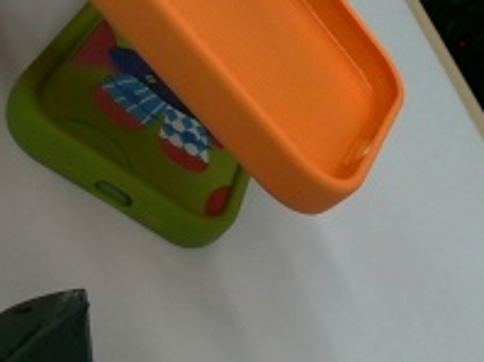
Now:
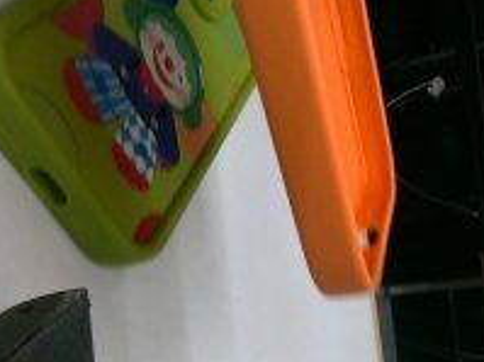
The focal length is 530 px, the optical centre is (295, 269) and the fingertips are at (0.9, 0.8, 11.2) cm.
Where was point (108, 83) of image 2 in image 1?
[137, 92]
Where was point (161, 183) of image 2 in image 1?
[220, 158]
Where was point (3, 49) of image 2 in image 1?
[34, 97]
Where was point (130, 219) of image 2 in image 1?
[196, 199]
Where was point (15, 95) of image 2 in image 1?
[55, 129]
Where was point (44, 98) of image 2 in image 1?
[83, 123]
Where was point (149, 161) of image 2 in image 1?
[200, 144]
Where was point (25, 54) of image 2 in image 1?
[55, 94]
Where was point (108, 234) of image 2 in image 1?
[180, 218]
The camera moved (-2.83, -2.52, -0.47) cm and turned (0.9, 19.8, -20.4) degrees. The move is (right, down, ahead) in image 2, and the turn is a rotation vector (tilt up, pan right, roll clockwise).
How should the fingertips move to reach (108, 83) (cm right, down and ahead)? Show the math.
In image 1: (137, 92)
Lens distortion: small
Corrected for the turn = (137, 92) rotated by (-0.9, -19.8, 20.4) degrees = (0, -12)
Parallax in x = 0 - 108 = -108 px
Pixels from centre = 0 - 295 = -295 px
Depth = (focal length * move right - pixels from centre * move ahead) / parallax = (530 * (-2.83) - (-295) * (-0.47)) / (-108) = (-1499.9 - 138.65) / (-108) = -1638.55 / (-108) = 15.2 cm
Right of the camera = (x - centre x) * depth / focal length = (108 - 295) * 15.2 / 530 = -5.4 cm
Down from the camera = (y - centre y) * depth / focal length = (83 - 269) * 15.2 / 530 = -5.3 cm
From the fingertips = (right, down, depth) - fingertips = (-5.4, -5.3, 15.2) - (0.9, 0.8, 11.2) = (-6.3, -6.1, 4.0) cm
Between the fingers? no
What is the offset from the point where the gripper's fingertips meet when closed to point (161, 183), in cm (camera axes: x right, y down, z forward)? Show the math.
In image 1: (220, 158)
Lens distortion: small
Corrected for the turn = (220, 158) rotated by (-0.9, -19.8, 20.4) degrees = (69, 100)
Parallax in x = 69 - 161 = -92 px
Pixels from centre = 69 - 295 = -226 px
Depth = (focal length * move right - pixels from centre * move ahead) / parallax = (530 * (-2.83) - (-226) * (-0.47)) / (-92) = (-1499.9 - 106.22) / (-92) = -1606.12 / (-92) = 17.5 cm
Right of the camera = (x - centre x) * depth / focal length = (161 - 295) * 17.5 / 530 = -4.4 cm
Down from the camera = (y - centre y) * depth / focal length = (183 - 269) * 17.5 / 530 = -2.8 cm
From the fingertips = (right, down, depth) - fingertips = (-4.4, -2.8, 17.5) - (0.9, 0.8, 11.2) = (-5.3, -3.6, 6.3) cm
Between the fingers? no
